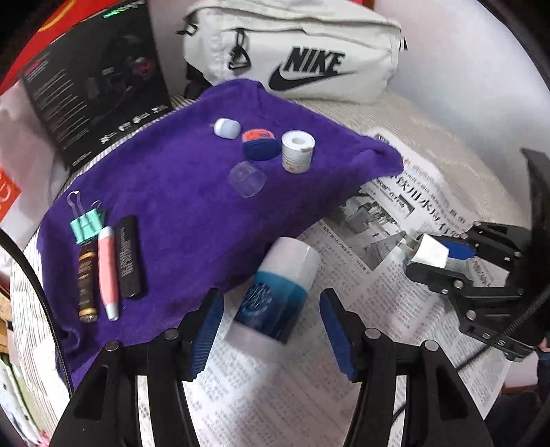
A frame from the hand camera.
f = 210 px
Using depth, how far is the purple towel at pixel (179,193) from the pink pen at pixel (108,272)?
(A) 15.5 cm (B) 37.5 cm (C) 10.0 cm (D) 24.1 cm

(C) 10.0 cm

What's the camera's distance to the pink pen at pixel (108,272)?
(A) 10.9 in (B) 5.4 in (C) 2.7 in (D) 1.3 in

(B) 5.4 in

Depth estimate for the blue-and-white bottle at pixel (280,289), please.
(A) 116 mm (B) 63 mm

(A) 116 mm

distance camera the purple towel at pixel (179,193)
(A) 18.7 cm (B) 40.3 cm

(A) 18.7 cm

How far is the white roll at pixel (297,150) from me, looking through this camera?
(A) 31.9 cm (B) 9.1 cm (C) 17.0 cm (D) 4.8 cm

(C) 17.0 cm

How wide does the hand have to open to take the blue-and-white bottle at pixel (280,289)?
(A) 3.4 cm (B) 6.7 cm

(A) 3.4 cm

